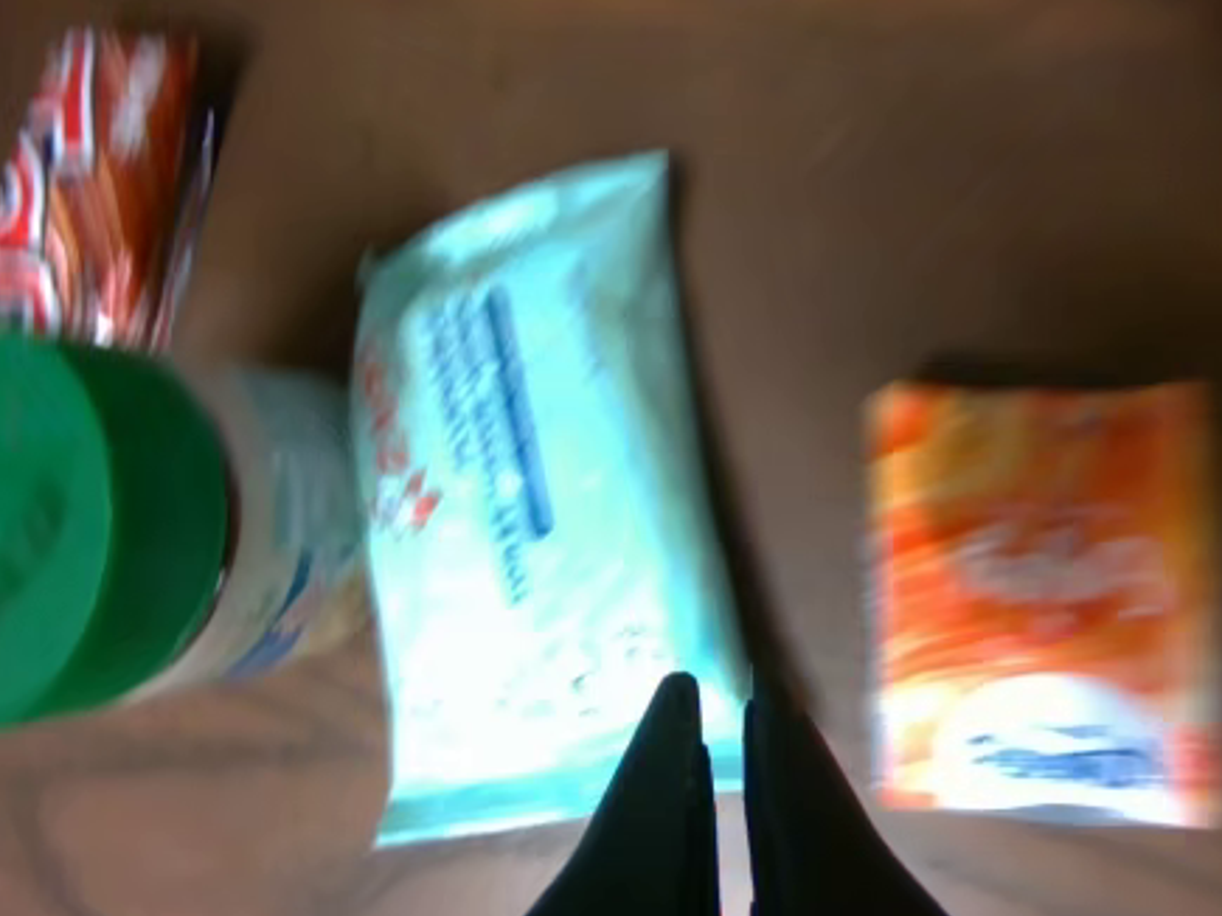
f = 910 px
From this view, does the teal packet at column 549, row 568 appear wider than 0.03 meters?
A) Yes B) No
Answer:
A)
Toward the crinkly packet at column 74, row 276: must the teal packet at column 549, row 568 shift left or right in the frame?
A) left B) right
Answer:
A)
Judging by the image, which way, down or up, should the crinkly packet at column 74, row 276 go to reach the teal packet at column 549, row 568?
A) down B) up
Answer:
A)
